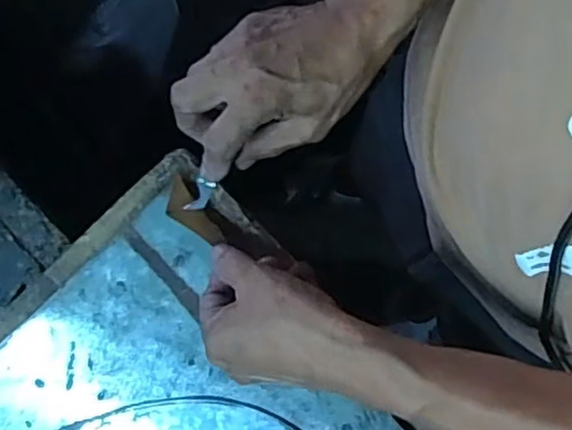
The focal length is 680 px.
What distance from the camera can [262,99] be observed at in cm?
40.0

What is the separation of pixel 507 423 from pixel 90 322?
0.284 metres

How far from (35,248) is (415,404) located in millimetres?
320

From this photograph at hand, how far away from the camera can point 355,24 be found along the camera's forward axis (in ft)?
1.335

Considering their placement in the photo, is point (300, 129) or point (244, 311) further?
point (300, 129)

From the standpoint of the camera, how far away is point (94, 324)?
1.549 feet

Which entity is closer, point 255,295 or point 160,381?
point 255,295

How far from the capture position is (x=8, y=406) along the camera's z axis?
1.551ft

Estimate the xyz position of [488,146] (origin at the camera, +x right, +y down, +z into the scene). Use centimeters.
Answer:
(10.2, -3.5, 34.4)

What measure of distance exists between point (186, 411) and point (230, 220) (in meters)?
0.132

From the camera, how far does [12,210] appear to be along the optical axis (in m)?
0.524

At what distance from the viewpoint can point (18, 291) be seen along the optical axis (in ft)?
1.677

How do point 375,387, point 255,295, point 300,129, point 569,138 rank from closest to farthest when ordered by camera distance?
point 569,138, point 375,387, point 255,295, point 300,129

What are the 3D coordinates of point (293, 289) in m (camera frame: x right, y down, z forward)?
(0.005, 0.042, 0.384)

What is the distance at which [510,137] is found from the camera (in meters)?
0.325

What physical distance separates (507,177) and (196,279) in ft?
0.738

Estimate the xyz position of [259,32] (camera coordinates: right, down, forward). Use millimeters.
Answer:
(-17, -113, 422)

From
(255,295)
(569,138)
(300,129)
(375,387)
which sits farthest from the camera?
(300,129)

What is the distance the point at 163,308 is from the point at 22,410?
0.120m

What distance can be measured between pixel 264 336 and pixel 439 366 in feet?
0.306

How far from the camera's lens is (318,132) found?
43.0 cm

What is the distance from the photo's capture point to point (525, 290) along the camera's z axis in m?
0.380
